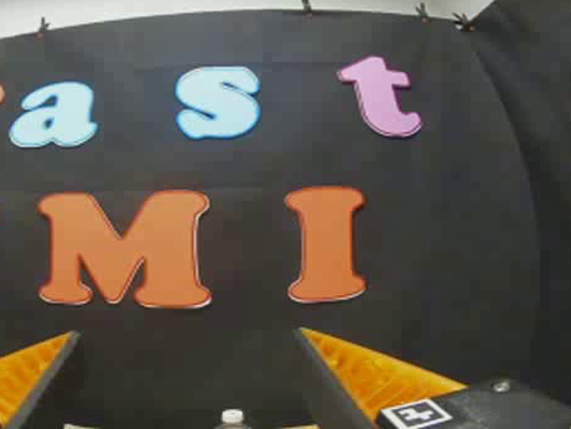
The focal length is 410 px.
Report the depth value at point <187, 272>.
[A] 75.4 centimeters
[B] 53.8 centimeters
[A]

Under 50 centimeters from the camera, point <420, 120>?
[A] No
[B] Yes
[A]

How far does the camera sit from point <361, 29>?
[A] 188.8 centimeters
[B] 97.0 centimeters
[B]

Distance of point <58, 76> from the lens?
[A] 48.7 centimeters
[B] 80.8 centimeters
[B]

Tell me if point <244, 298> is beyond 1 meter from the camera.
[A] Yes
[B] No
[B]

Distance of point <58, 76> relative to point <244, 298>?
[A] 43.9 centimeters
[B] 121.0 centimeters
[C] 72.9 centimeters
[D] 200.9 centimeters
[C]

